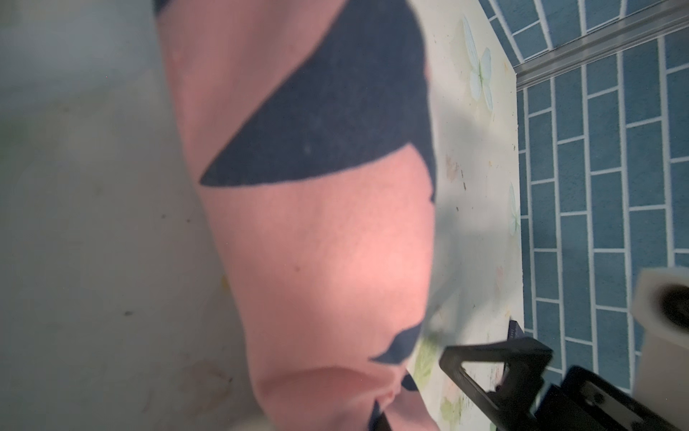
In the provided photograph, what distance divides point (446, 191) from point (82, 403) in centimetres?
23.7

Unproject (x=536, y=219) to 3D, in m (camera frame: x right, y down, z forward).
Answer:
(0.388, -0.008, 0.472)

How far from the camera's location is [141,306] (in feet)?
0.237

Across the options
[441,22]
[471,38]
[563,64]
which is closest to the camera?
[441,22]

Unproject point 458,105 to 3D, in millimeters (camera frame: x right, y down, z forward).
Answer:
(120, -112, 243)

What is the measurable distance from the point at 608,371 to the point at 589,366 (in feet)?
0.074

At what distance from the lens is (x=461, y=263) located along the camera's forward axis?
237mm

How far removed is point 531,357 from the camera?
0.156 m

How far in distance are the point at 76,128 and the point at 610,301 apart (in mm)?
650

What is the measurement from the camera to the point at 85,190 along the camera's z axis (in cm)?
6.5

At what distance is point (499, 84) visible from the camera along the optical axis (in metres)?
0.350

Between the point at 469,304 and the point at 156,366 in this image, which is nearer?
the point at 156,366

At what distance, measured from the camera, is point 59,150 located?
62mm

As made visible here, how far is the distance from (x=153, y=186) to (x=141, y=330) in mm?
41

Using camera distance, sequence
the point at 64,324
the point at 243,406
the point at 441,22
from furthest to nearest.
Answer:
1. the point at 441,22
2. the point at 243,406
3. the point at 64,324

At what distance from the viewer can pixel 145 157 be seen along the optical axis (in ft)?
0.240

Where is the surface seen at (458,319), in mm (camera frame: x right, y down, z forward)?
(113, 85, 228)

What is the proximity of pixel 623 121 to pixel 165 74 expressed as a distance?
0.612 m

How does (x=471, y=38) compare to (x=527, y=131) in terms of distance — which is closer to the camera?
(x=471, y=38)

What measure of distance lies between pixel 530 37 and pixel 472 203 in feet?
1.097

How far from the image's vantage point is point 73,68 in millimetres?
64

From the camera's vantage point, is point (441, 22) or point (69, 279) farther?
point (441, 22)

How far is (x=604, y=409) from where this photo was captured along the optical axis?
13.9 cm
